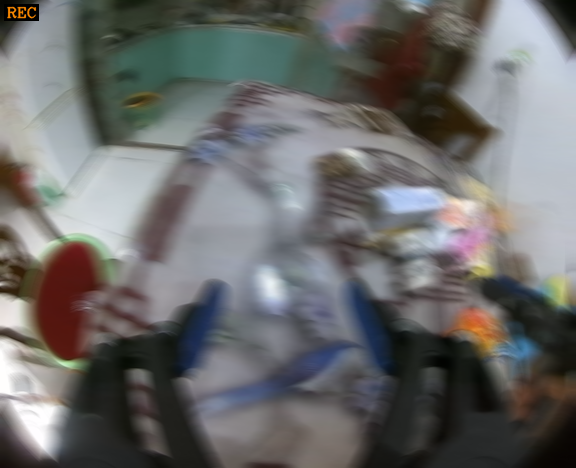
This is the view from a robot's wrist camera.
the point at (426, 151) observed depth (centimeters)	57.6
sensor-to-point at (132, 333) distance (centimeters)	17.4
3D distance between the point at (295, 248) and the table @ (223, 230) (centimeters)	9.3
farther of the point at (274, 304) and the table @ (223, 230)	table @ (223, 230)
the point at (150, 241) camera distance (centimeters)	23.9
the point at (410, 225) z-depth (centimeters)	27.8
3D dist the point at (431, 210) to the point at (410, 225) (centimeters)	3.8
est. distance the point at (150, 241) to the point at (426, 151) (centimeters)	74.6
